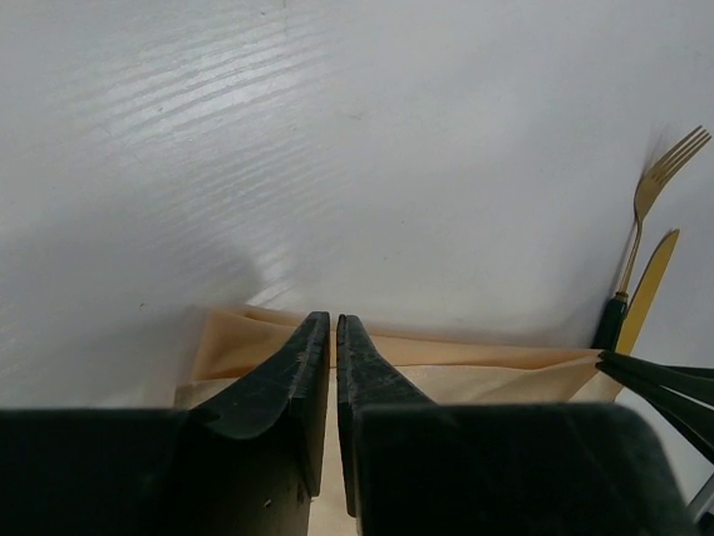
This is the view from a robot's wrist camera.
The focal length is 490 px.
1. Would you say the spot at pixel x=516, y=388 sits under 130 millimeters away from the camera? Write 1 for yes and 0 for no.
0
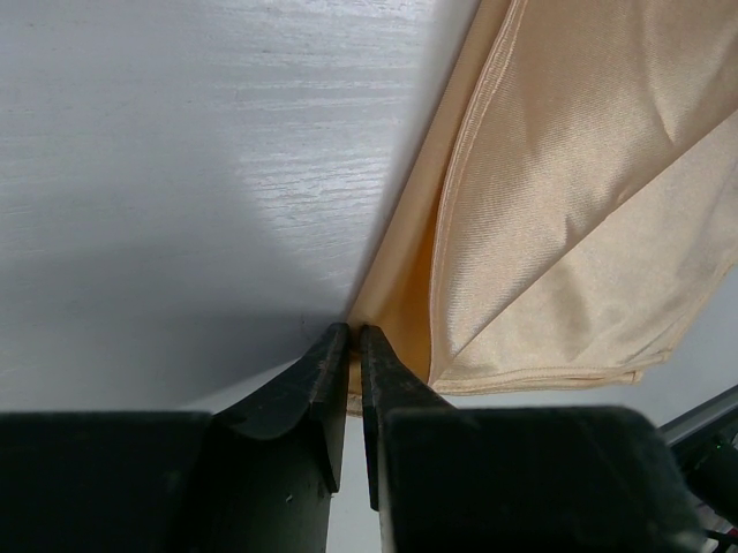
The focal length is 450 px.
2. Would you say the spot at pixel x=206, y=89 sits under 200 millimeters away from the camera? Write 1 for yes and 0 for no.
1
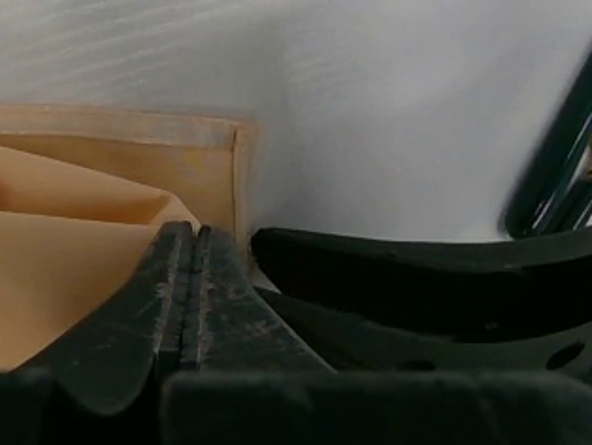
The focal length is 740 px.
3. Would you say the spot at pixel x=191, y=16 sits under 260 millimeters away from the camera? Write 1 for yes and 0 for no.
1
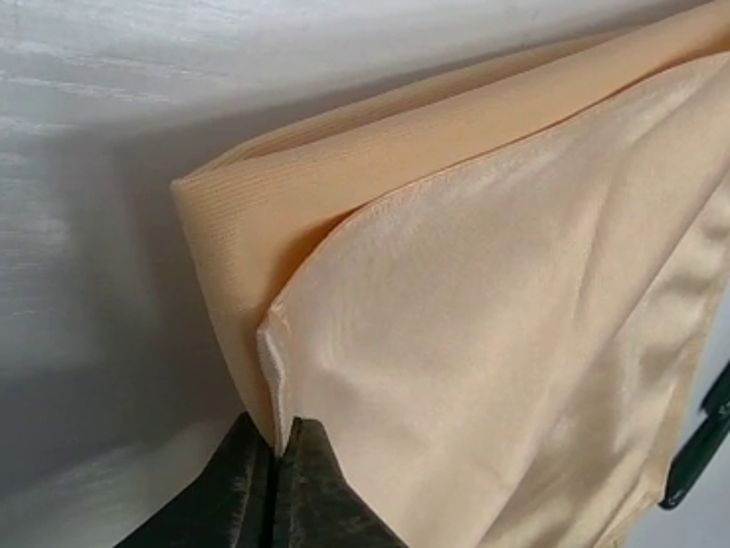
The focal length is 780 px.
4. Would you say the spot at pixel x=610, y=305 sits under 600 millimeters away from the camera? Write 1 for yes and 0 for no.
1
